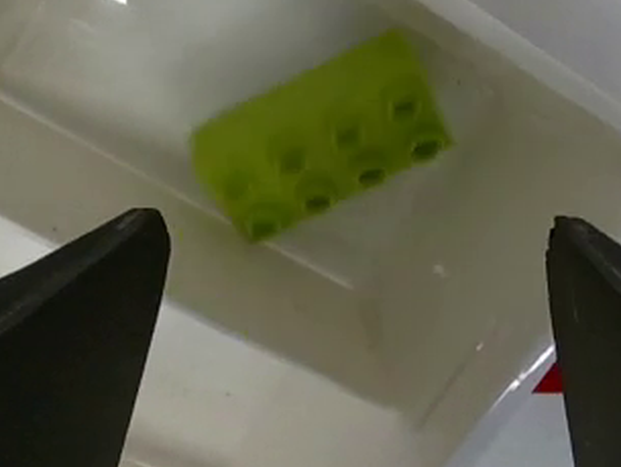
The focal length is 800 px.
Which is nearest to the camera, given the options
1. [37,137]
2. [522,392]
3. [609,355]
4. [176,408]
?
[609,355]

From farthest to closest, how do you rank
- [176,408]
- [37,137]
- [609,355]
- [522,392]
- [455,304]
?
[176,408]
[37,137]
[455,304]
[522,392]
[609,355]

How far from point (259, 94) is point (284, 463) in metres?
0.132

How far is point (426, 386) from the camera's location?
0.187 m

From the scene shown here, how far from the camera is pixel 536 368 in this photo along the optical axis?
167mm

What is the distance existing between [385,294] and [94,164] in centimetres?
9.2

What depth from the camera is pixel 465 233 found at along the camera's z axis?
0.211m

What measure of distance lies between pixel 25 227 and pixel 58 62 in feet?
0.221

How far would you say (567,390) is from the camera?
0.428 feet

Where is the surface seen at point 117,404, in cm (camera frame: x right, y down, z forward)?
(-3.0, 2.6, 13.2)

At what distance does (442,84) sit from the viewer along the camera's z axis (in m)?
0.234

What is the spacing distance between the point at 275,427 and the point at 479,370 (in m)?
0.123

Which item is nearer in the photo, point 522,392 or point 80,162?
point 522,392

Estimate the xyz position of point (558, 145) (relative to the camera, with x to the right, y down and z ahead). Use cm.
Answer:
(5.7, -2.0, 18.0)

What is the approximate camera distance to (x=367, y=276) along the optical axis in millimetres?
259

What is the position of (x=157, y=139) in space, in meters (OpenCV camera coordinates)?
(-0.044, -0.027, 0.234)

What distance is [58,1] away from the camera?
0.217 m

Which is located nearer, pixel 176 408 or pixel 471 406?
pixel 471 406

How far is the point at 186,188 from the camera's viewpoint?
0.241m

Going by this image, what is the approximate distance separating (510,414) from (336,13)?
0.391 feet

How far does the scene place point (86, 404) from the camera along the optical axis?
0.118m

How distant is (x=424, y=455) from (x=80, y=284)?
0.094m

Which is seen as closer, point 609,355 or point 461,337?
point 609,355
